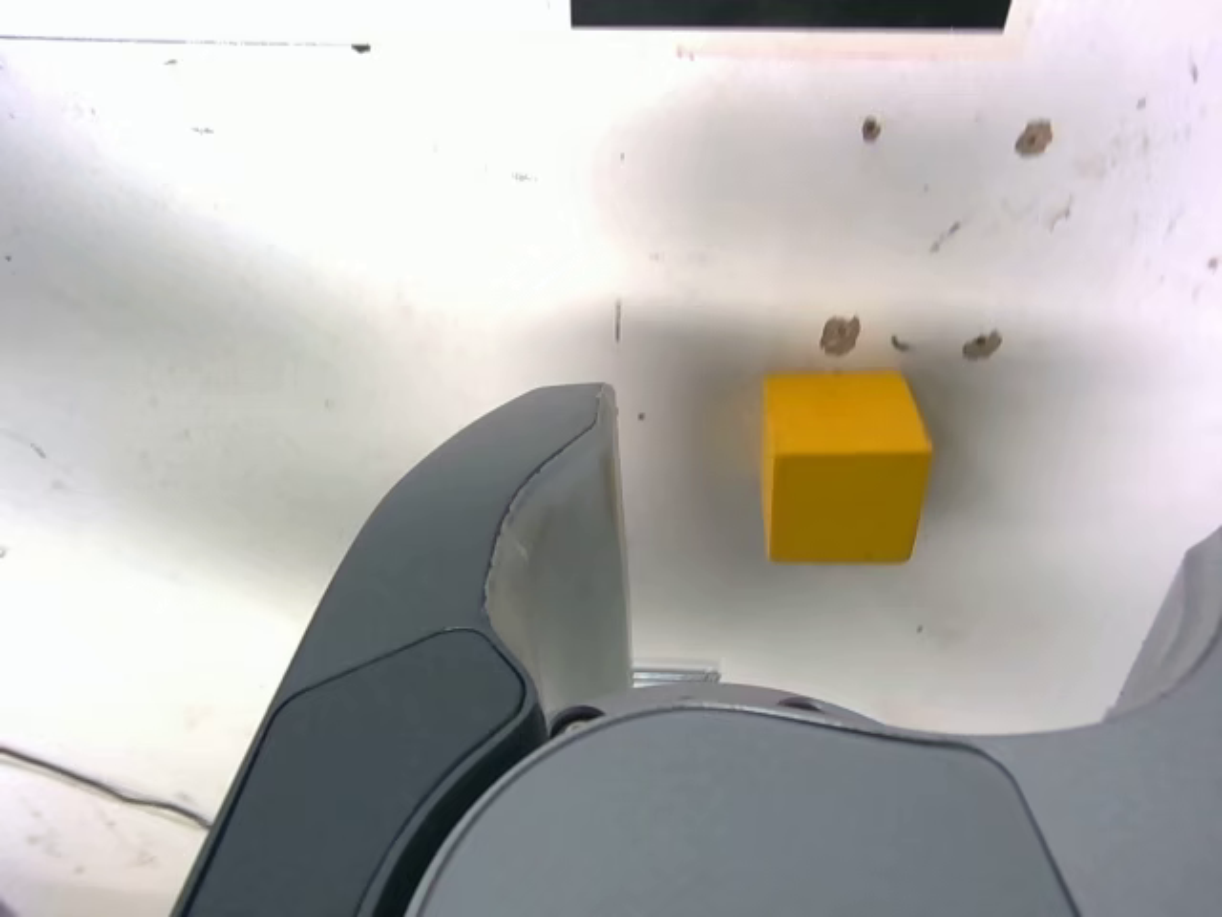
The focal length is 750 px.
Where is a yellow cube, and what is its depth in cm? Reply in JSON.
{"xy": [846, 444], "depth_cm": 19.3}
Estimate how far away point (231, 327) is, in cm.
23.5
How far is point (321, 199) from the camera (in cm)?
20.6
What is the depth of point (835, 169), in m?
0.186
